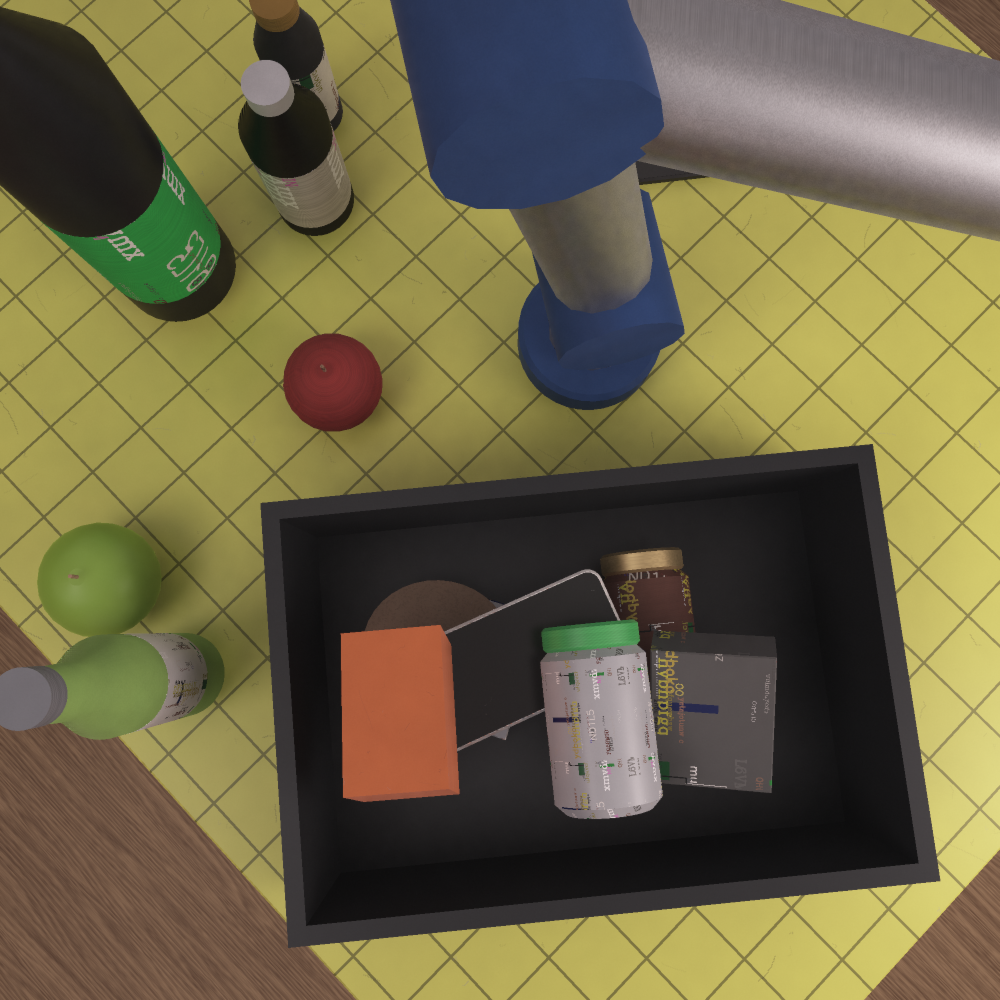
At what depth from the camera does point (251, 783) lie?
66.3 cm

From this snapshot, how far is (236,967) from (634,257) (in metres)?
1.27

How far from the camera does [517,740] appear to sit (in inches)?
26.14

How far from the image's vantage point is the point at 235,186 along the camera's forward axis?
724 millimetres

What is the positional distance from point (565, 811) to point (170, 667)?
254mm

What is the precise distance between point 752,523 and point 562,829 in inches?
10.24

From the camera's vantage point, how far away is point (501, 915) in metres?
0.54

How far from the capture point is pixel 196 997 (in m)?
1.34

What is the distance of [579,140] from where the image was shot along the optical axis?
30.9 cm

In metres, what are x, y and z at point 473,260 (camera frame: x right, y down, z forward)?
(-0.020, -0.185, 0.716)

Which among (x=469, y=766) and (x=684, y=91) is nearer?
(x=684, y=91)

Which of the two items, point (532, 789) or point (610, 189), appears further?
point (532, 789)

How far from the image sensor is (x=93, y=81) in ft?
1.56

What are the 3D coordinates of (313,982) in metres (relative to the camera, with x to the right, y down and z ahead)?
(-0.271, 0.701, 1.347)

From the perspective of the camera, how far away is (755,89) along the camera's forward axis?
1.012ft

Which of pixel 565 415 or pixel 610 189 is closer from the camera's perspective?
pixel 610 189

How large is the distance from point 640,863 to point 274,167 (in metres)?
0.51
